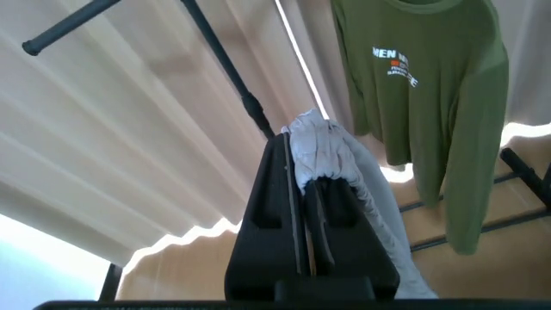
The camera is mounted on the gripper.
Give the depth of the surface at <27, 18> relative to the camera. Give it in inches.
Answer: 25.3 in.
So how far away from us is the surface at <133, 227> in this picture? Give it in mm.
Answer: 1413 mm.
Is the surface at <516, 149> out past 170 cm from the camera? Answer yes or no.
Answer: No.
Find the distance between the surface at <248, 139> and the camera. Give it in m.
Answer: 0.977 m.
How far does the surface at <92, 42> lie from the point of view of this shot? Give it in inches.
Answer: 27.7 in.
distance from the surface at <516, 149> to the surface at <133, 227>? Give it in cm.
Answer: 173.9 cm.
